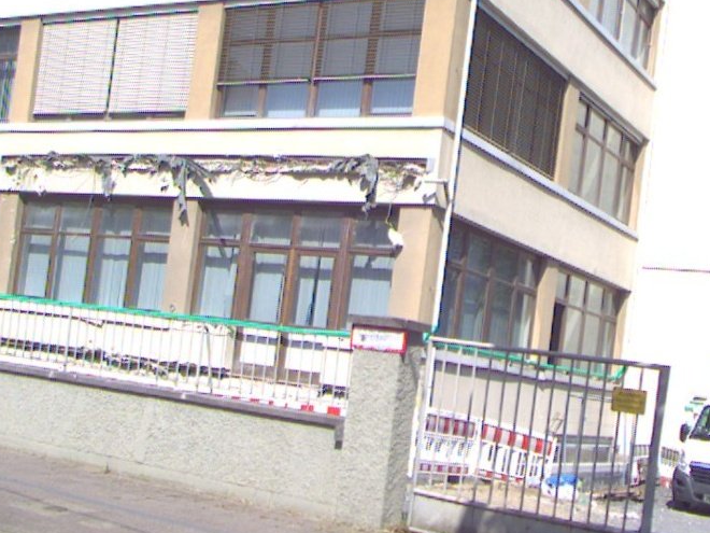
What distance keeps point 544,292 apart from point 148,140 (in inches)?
383

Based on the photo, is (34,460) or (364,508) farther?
(34,460)

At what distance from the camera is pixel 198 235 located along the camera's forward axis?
23.5m

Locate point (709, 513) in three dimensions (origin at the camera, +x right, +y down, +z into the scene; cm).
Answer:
(696, 463, 2020)

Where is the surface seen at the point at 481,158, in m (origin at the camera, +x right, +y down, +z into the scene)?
(2.59, -2.09, 21.73)

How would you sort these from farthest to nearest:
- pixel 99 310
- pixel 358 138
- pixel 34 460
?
pixel 99 310
pixel 358 138
pixel 34 460

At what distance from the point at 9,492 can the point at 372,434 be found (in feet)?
10.8

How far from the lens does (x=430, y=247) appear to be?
801 inches

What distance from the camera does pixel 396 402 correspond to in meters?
9.63

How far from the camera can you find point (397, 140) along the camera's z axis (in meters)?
20.9

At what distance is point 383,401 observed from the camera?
31.7 ft

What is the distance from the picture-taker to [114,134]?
25.1m

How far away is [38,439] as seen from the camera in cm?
1216

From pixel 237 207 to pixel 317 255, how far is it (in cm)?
243

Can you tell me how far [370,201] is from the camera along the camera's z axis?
20.7 m

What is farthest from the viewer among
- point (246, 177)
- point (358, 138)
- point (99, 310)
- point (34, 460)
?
point (99, 310)

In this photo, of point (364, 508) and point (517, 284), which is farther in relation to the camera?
point (517, 284)

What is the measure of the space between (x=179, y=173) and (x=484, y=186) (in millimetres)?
6821

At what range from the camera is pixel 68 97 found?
26.4 meters

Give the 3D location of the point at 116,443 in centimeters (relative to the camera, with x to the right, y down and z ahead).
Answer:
(-257, 184, 1149)

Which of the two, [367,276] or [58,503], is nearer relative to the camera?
[58,503]

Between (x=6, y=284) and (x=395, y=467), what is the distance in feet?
63.2

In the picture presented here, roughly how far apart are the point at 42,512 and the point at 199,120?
51.4ft
